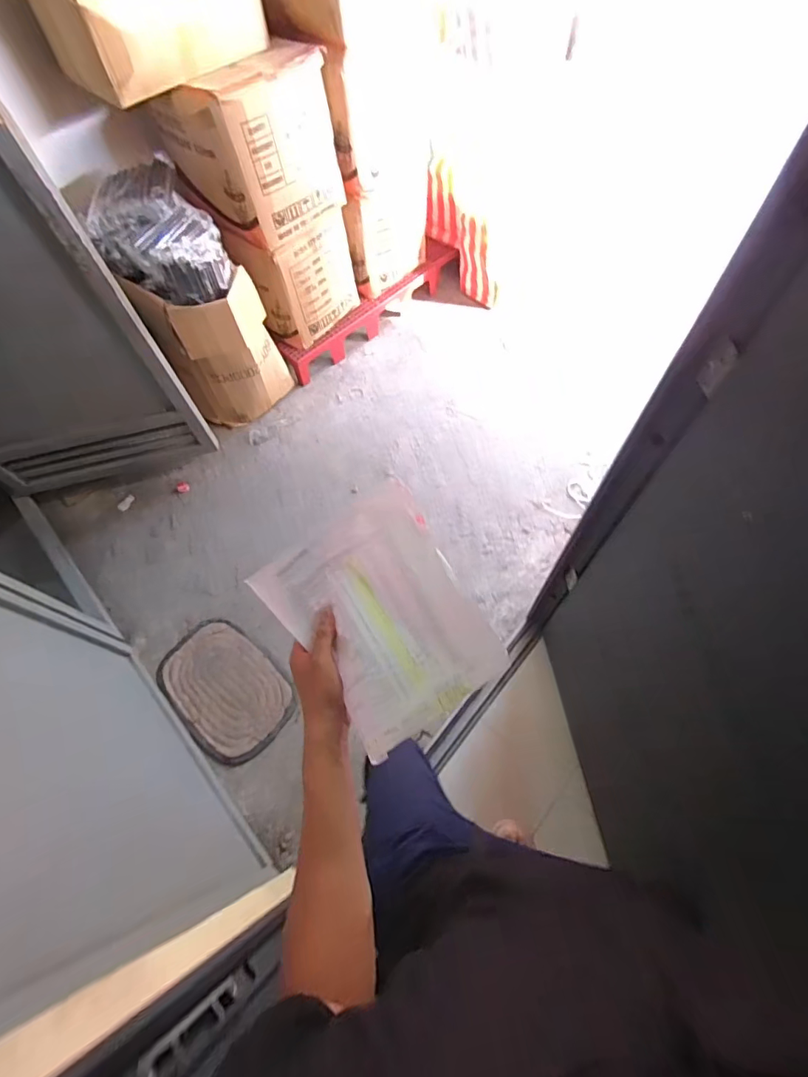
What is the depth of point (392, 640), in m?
0.547
